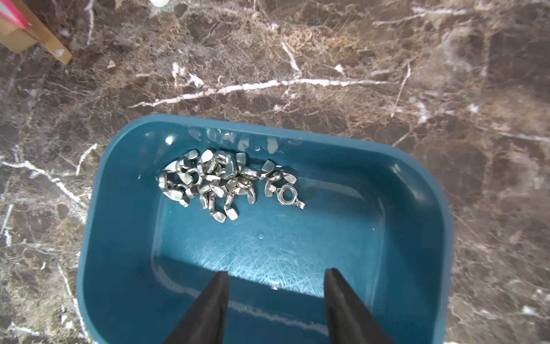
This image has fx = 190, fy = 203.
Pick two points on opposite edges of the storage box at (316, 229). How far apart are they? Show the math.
True size: about 24.8 cm
Edges: (85, 229), (453, 229)
Size in pixels = 453 - 85 = 368 px
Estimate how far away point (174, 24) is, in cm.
22.4
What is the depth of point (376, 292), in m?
0.169
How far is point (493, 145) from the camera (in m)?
0.171
